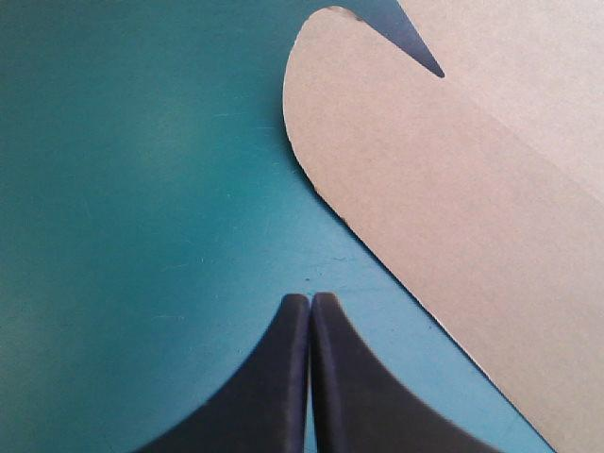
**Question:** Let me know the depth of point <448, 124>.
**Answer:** 31.3 cm

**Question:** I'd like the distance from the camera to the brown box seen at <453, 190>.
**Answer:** 28.5 cm

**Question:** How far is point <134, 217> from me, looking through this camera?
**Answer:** 26.7 cm

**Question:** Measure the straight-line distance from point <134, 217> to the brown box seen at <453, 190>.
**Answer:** 18.9 cm

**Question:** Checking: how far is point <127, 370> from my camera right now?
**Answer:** 22.5 cm

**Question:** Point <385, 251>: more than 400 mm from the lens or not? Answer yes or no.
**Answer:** no

